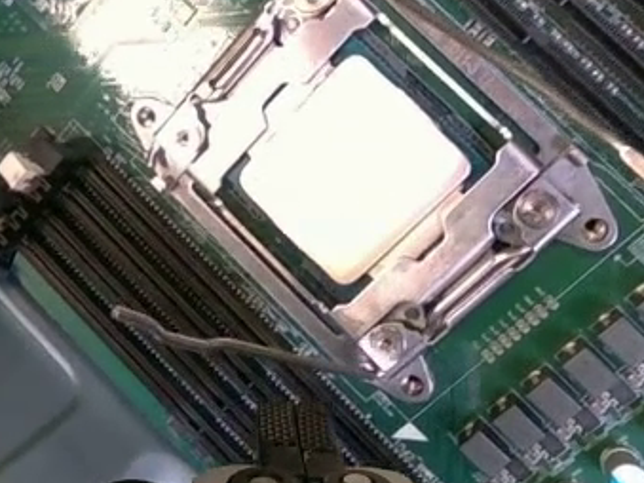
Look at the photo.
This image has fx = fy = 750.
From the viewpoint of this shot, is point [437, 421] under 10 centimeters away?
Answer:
no
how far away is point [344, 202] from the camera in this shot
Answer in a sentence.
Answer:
The camera is 17.6 centimeters from point [344, 202].
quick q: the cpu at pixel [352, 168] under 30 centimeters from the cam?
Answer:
yes
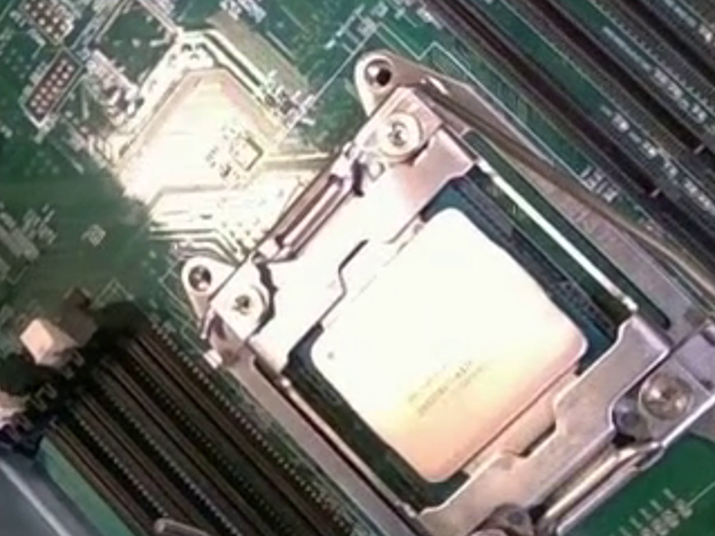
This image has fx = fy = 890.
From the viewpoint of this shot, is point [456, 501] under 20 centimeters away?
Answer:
yes
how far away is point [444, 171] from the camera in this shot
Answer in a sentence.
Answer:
The camera is 16.6 centimeters from point [444, 171].
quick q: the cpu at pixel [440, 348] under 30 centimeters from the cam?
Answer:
yes
